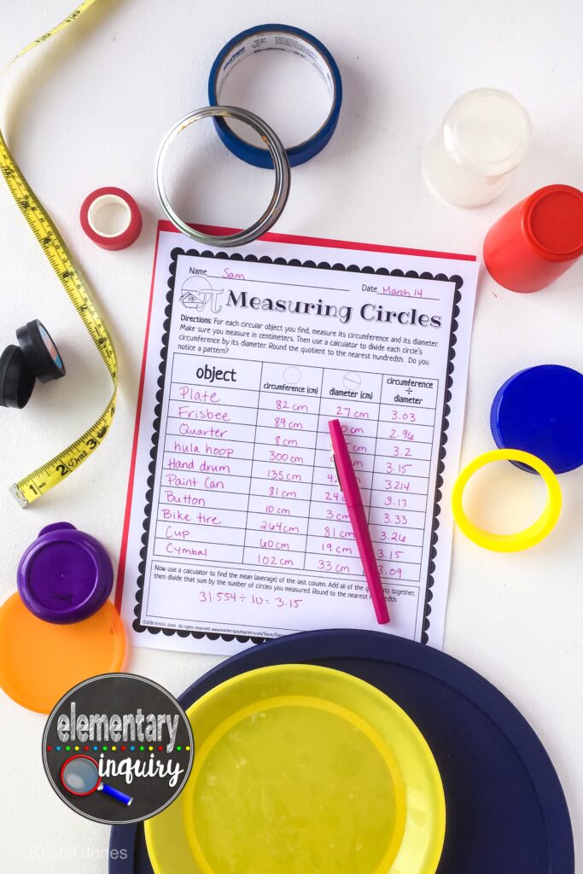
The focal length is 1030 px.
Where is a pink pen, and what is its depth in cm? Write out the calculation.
Position in the image: (358, 520)
Opposite edges: (331, 419), (386, 623)
Apparent size = sqrt((386 - 331)^2 + (623 - 419)^2) = 211 px
Physical size ≈ 14.0 cm
Distance = focal length * physical size / apparent size = 1030 * 14.0 / 211 = 68.3 cm
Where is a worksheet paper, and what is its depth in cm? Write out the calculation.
Position in the image: (271, 439)
Opposite edges: (225, 652), (355, 247)
Apparent size = sqrt((355 - 225)^2 + (652 - 247)^2) = 425 px
Physical size ≈ 28.7 cm
Distance = focal length * physical size / apparent size = 1030 * 28.7 / 425 = 69.6 cm
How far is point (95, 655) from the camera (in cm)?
67.9
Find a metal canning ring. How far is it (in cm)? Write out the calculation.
Position in the image: (278, 169)
Opposite edges: (213, 107), (247, 242)
Apparent size = sqrt((247 - 213)^2 + (242 - 107)^2) = 139 px
Physical size ≈ 9.0 cm
Distance = focal length * physical size / apparent size = 1030 * 9.0 / 139 = 66.7 cm
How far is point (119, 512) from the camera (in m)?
0.690
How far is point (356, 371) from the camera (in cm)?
69.6
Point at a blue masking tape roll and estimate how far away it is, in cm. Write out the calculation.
Position in the image: (282, 43)
Opposite edges: (268, 25), (293, 166)
Apparent size = sqrt((293 - 268)^2 + (166 - 25)^2) = 143 px
Physical size ≈ 9.5 cm
Distance = focal length * physical size / apparent size = 1030 * 9.5 / 143 = 68.4 cm
